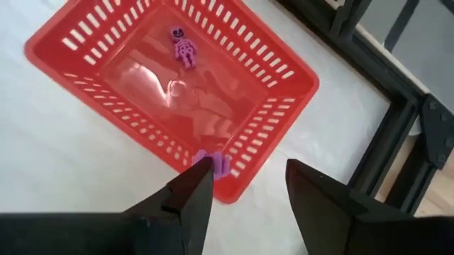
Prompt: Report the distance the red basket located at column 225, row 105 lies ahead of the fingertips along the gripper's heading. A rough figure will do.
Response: about 0.11 metres

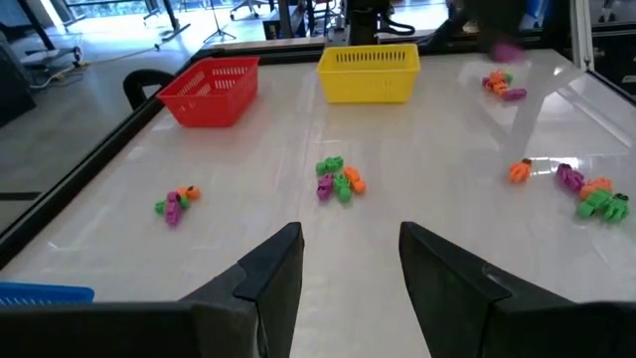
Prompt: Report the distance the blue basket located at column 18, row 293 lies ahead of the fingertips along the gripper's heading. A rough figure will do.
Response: about 0.07 metres

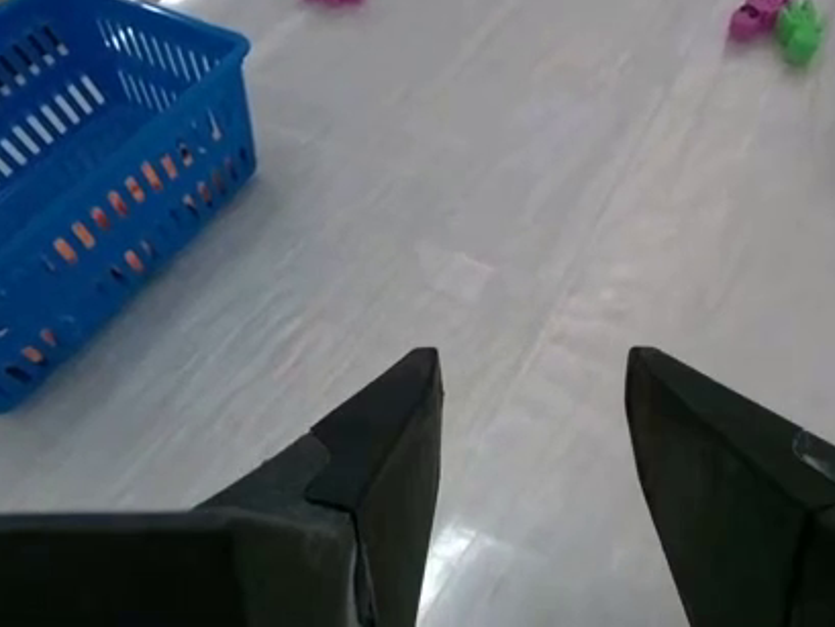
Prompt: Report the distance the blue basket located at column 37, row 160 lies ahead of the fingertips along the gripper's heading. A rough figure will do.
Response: about 0.16 metres

